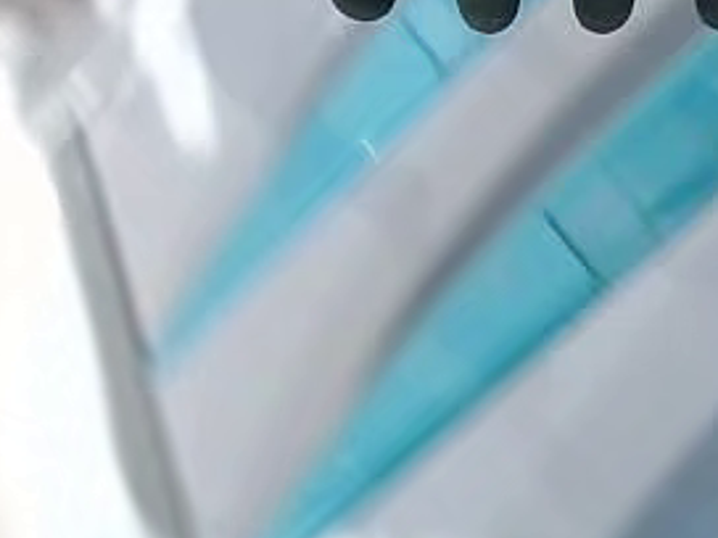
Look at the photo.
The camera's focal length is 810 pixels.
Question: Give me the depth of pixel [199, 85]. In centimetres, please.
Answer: 39.7 centimetres

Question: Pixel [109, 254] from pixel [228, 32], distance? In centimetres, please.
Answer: 11.4 centimetres

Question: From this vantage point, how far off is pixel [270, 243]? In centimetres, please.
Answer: 31.7 centimetres

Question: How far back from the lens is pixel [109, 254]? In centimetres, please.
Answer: 39.6 centimetres

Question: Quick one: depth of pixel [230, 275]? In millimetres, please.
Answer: 327 millimetres

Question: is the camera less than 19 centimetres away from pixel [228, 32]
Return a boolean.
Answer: false

